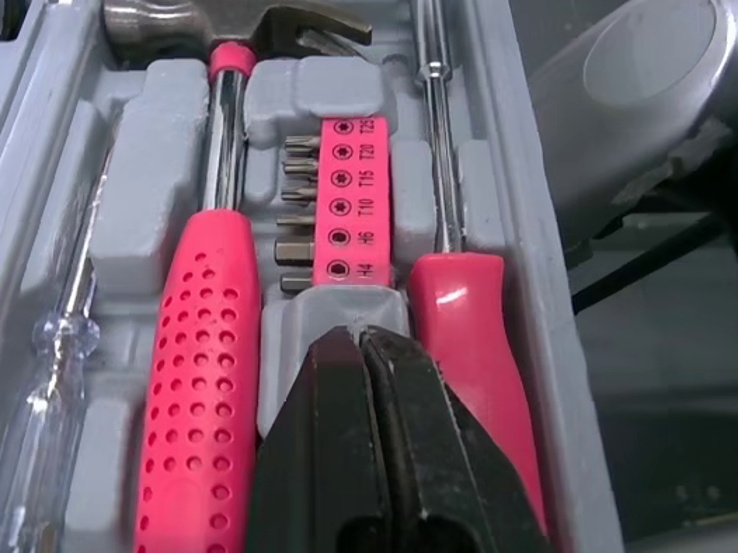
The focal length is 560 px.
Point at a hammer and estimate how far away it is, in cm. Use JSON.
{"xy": [198, 454], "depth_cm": 9.6}
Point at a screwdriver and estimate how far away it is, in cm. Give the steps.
Pixel: (453, 282)
Edges: (412, 269), (491, 255)
Span in the image = sqrt((491 - 412)**2 + (269 - 255)**2) = 80 px
Actual span ~ 1.6 cm
Depth = focal length * actual span / span in the image = 560 * 1.6 / 80 = 11.2 cm
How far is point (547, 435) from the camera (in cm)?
10.1
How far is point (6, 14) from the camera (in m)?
0.156
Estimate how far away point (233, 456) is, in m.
0.097
